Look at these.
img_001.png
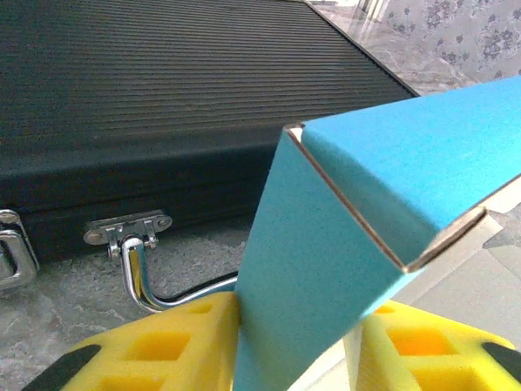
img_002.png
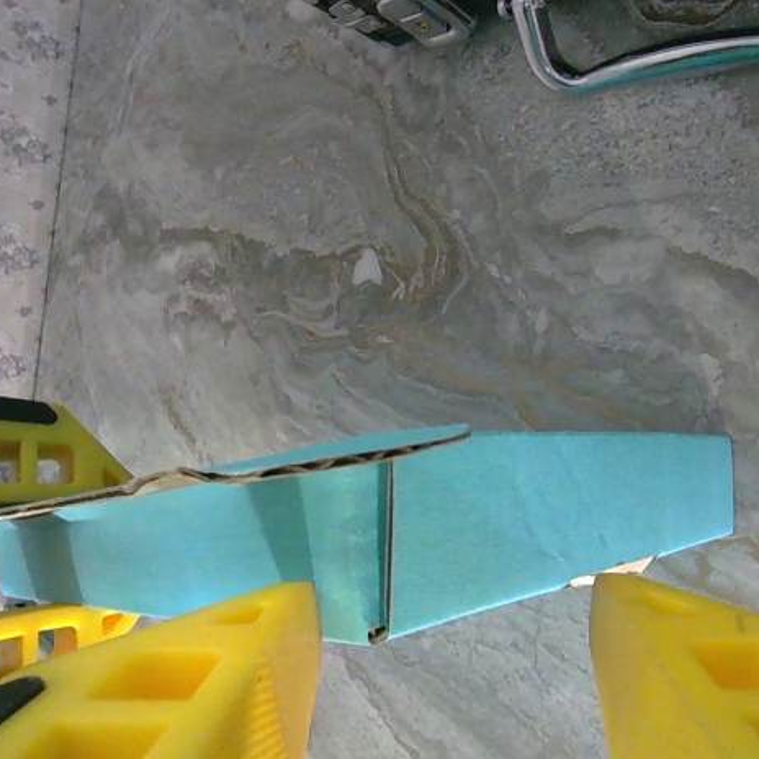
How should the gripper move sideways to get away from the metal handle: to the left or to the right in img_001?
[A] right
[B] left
A
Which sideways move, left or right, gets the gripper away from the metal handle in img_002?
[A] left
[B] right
A
